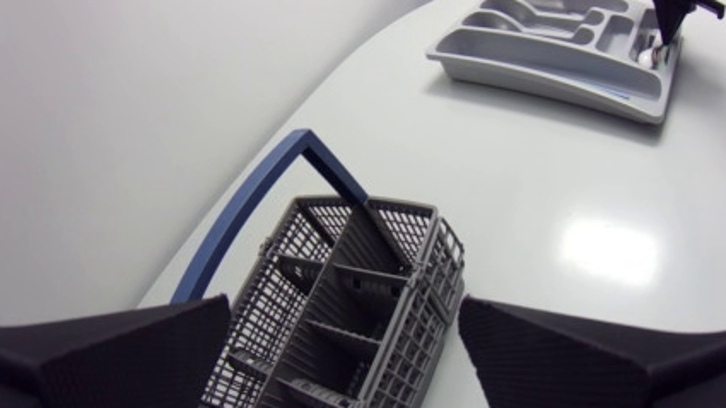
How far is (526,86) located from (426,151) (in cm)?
16.8

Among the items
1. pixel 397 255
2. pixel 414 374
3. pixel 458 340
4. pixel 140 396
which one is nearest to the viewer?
pixel 140 396

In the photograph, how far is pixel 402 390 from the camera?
0.256 m

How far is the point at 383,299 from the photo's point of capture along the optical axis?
0.998ft

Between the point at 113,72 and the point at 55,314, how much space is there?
1.338 ft

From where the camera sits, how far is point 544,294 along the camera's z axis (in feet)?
1.056

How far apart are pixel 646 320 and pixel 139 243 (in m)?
0.702

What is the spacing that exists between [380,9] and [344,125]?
1.396 ft

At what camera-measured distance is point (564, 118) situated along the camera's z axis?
1.439 feet

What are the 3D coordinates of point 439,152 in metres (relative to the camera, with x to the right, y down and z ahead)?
(0.100, -0.067, 0.494)

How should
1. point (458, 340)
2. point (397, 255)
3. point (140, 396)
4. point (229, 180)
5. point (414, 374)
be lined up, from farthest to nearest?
1. point (229, 180)
2. point (397, 255)
3. point (458, 340)
4. point (414, 374)
5. point (140, 396)

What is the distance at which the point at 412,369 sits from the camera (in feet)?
0.872

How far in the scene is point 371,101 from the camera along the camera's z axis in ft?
2.096

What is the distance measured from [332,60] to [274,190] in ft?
1.183

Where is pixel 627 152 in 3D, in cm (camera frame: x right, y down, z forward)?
(30.4, -5.9, 36.6)

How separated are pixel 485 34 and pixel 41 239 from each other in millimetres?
763

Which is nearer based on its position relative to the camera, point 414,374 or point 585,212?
point 414,374

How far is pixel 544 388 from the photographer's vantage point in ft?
0.218

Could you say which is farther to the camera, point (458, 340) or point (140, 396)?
point (458, 340)

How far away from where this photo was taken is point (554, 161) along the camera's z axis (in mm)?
408

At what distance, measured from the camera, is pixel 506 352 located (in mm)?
83

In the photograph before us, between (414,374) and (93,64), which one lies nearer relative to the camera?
(414,374)

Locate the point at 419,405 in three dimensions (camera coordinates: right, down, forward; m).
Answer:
(0.051, 0.174, 0.302)
